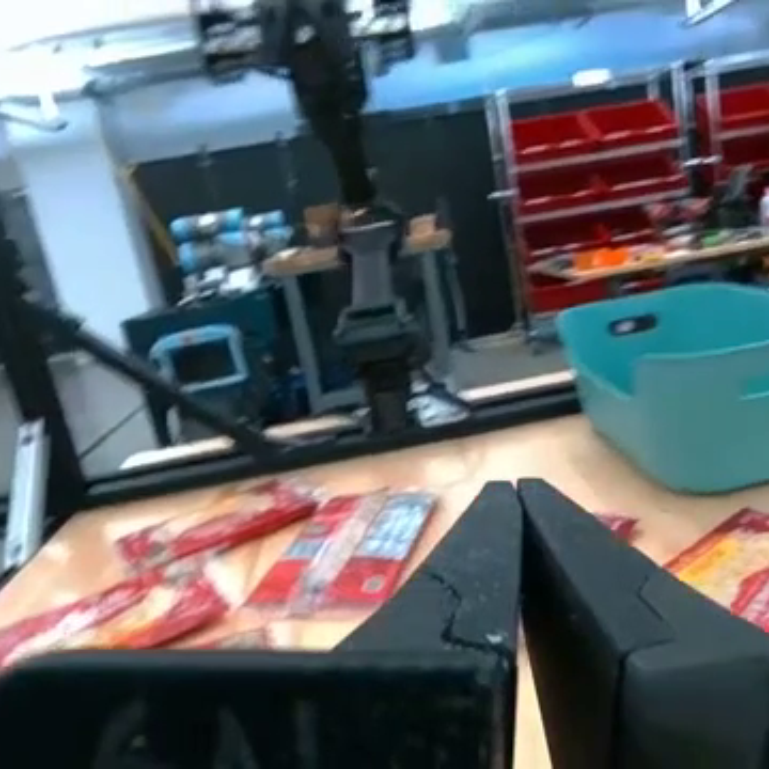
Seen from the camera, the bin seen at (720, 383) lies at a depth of 49.5 cm.
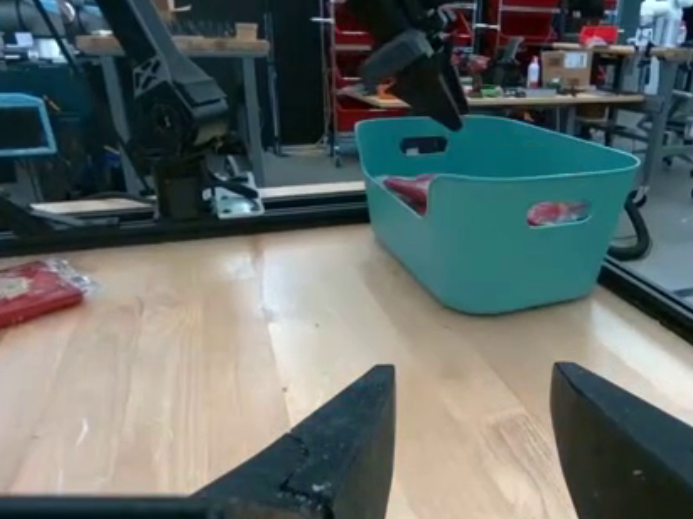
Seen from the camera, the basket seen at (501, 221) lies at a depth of 39.7 cm.
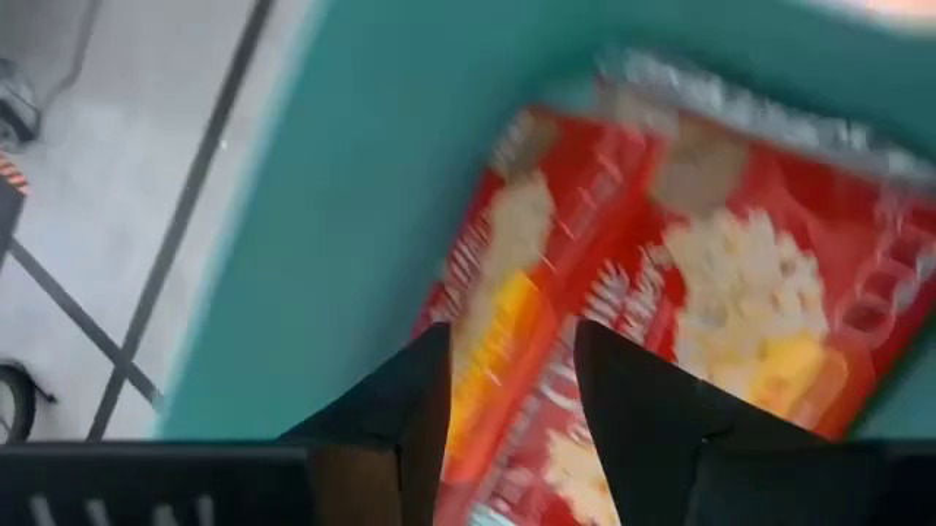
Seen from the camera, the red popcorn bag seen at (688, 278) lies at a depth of 13.5 cm.
